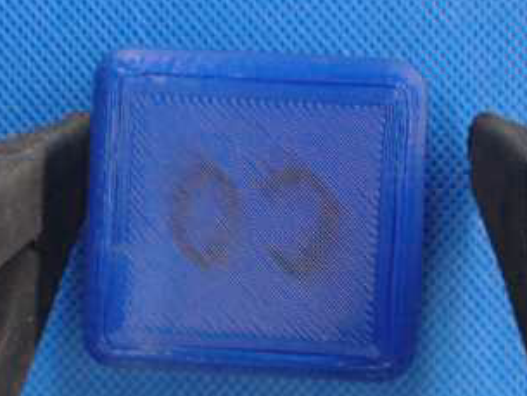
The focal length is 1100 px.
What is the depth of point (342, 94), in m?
0.14
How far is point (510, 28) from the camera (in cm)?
17.2
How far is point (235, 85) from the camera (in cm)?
14.2
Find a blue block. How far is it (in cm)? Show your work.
Position in the image: (258, 210)
Endpoints: (90, 206), (421, 220)
Size in pixels = √((421 − 90)² + (220 − 206)²) = 331 px
Real size ≈ 4.3 cm
Distance = focal length × real size / size in pixels = 1100 × 4.3 / 331 = 14.3 cm
